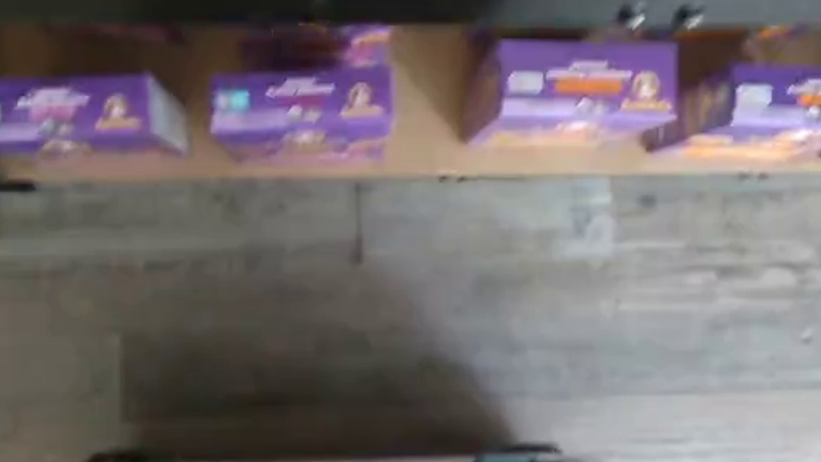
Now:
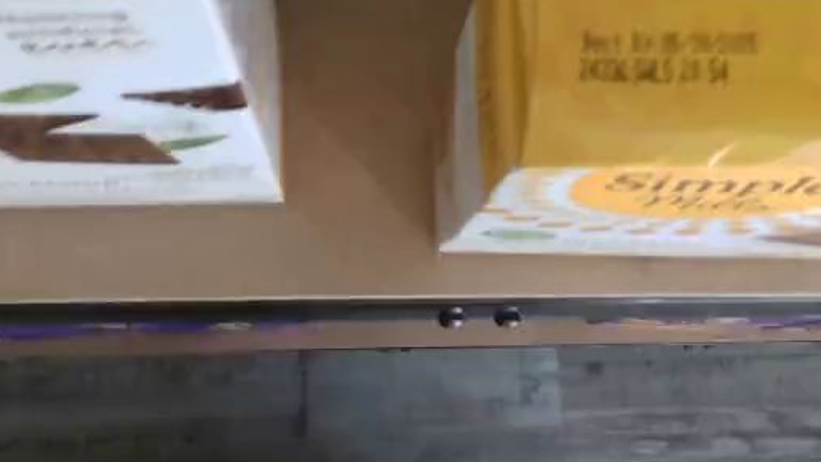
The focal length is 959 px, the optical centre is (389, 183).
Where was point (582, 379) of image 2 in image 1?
[635, 211]
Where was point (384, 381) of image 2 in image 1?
[438, 212]
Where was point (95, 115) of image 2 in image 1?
out of view
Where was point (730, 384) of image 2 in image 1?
[782, 217]
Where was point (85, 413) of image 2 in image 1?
[143, 239]
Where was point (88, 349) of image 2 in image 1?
[148, 172]
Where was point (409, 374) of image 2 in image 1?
[463, 206]
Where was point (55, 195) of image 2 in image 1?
out of view
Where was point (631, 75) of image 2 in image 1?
out of view
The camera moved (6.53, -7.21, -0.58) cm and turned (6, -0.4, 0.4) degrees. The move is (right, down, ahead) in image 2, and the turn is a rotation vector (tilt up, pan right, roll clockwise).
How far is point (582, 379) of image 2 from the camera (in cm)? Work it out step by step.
Same point in image 1: (635, 211)
Lens distortion: small
Corrected for the turn = (635, 211) rotated by (-6, 0.4, -0.4) degrees = (645, 311)
Shift in y = 311 − 379 = -68 px
Pixels from centre = 311 − 183 = 128 px
Depth = (focal length × move down − pixels from centre × move ahead) / shift = (959 × (-7.21) − 128 × (-0.58)) / (-68) = (-6914.39 − (-74.24)) / (-68) = -6840.15 / (-68) = 100.6 cm
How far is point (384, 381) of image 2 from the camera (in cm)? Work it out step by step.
Same point in image 1: (438, 212)
Lens distortion: small
Corrected for the turn = (438, 212) rotated by (-6, 0.4, -0.4) degrees = (446, 313)
Shift in y = 313 − 381 = -68 px
Pixels from centre = 313 − 183 = 130 px
Depth = (focal length × move down − pixels from centre × move ahead) / shift = (959 × (-7.21) − 130 × (-0.58)) / (-68) = (-6914.39 − (-75.4)) / (-68) = -6838.99 / (-68) = 100.6 cm
